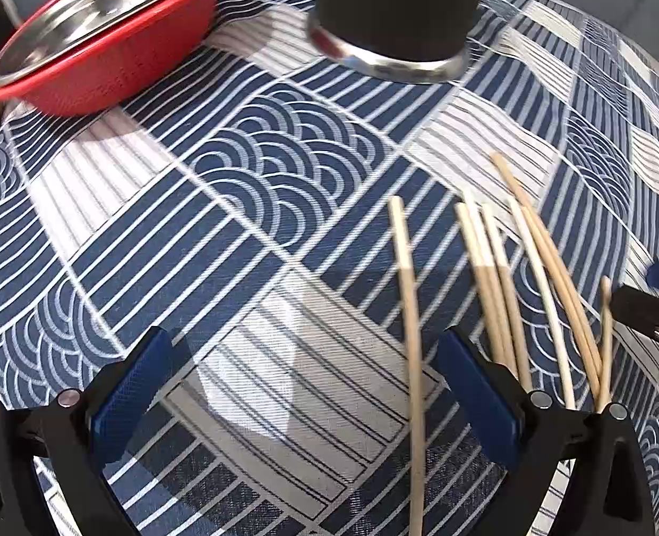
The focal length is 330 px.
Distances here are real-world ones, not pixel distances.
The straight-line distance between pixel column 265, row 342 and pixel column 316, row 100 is 4.7 inches.
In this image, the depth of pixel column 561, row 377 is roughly 4.6 inches.
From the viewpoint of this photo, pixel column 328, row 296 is 4.8 inches away.
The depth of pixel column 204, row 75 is 6.1 inches.
